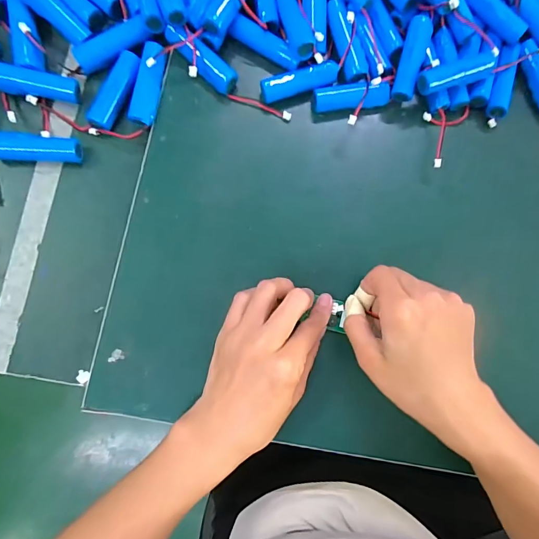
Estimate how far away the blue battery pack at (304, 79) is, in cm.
33.2
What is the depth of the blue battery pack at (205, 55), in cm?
32.2
